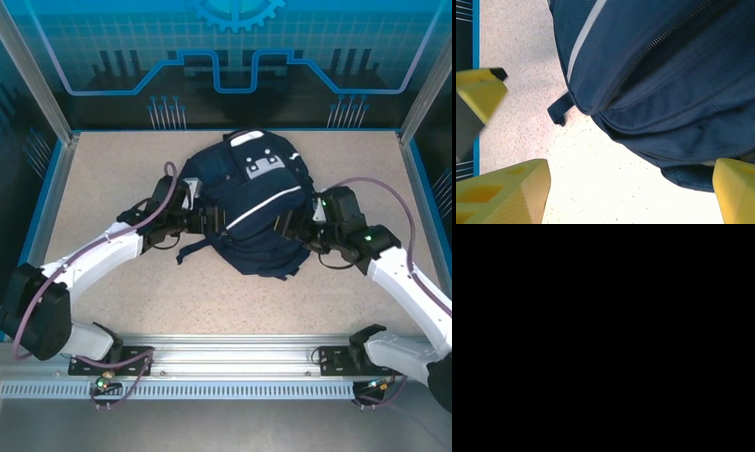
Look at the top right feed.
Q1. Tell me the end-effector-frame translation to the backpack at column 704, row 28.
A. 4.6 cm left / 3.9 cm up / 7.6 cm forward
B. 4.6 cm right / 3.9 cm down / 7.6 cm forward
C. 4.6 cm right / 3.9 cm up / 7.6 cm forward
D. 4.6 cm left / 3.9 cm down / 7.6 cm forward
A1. C.

